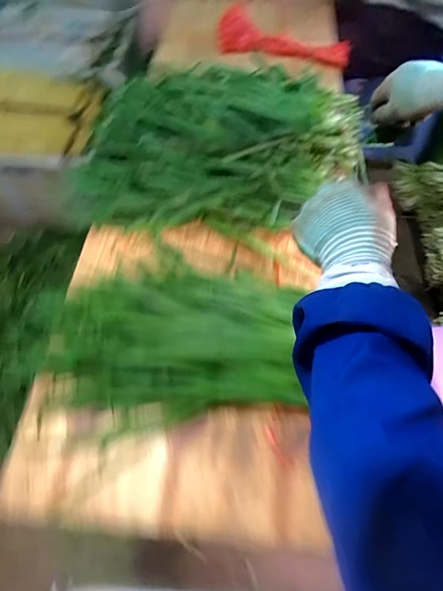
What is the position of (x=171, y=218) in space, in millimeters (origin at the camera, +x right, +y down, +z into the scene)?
(-80, -123, 614)

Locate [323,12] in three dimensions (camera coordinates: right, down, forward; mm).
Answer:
(317, -880, 1191)

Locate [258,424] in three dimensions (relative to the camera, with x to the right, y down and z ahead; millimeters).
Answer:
(47, 164, 487)

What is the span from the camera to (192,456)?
1.539ft

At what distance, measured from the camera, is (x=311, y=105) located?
683 millimetres

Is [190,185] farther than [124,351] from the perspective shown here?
Yes

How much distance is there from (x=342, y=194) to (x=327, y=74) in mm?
733

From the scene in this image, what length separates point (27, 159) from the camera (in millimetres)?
1115

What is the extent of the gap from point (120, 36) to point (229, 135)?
1381 millimetres

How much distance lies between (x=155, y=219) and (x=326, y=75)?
61.7 cm

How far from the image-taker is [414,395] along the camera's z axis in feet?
0.79

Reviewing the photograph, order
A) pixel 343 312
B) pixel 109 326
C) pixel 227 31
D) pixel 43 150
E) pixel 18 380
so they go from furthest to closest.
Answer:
pixel 43 150 → pixel 18 380 → pixel 227 31 → pixel 109 326 → pixel 343 312

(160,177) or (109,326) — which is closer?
(109,326)

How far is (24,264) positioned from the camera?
1.26 metres

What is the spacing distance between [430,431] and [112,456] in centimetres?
37.3

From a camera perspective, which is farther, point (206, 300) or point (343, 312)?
point (206, 300)

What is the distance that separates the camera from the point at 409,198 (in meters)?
1.50

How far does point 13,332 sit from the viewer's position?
1072 millimetres

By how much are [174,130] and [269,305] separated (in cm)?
37.3

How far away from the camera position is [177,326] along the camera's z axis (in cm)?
49.1

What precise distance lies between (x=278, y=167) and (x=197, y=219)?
6.32 inches

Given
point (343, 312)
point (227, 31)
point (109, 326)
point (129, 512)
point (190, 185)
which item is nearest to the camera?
point (343, 312)

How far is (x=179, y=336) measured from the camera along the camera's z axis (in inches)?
19.10
